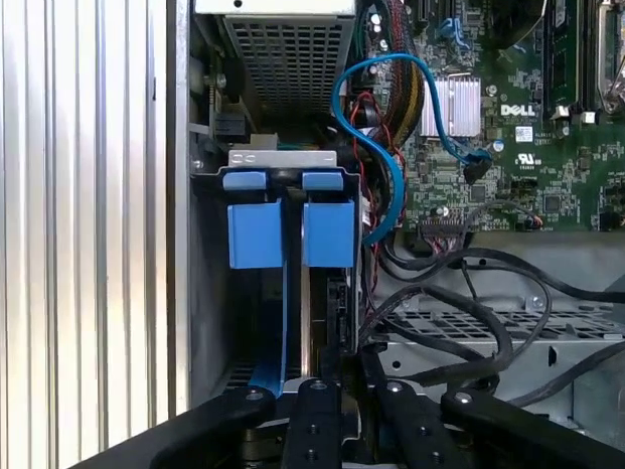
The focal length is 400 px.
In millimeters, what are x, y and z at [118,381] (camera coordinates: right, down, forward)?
(-152, 115, 309)

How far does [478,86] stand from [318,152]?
0.191 meters

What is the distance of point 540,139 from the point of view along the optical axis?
303mm

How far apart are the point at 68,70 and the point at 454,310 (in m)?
0.354

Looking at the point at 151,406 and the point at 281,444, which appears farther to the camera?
the point at 151,406

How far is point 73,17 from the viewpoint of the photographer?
1.024ft

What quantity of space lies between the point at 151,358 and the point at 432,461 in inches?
11.18

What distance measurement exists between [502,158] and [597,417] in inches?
7.17

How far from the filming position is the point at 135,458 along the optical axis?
78 millimetres

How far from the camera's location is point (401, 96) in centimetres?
23.7

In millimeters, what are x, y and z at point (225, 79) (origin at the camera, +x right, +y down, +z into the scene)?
(-40, -73, 186)

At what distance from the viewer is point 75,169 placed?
310 millimetres

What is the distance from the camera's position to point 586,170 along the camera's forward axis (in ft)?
0.998

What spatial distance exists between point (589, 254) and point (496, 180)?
0.102m

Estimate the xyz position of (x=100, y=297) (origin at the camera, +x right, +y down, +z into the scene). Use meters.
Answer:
(-0.166, 0.049, 0.309)

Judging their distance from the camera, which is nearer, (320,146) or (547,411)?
(547,411)

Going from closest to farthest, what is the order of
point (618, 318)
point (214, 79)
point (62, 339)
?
point (214, 79) < point (618, 318) < point (62, 339)

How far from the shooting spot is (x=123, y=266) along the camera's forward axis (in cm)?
31.1

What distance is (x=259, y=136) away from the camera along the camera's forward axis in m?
0.214

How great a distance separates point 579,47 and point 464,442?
298mm

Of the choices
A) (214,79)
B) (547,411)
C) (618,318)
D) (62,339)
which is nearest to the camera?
(214,79)

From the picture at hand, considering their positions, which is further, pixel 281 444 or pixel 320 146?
pixel 320 146

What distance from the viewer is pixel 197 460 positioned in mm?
88
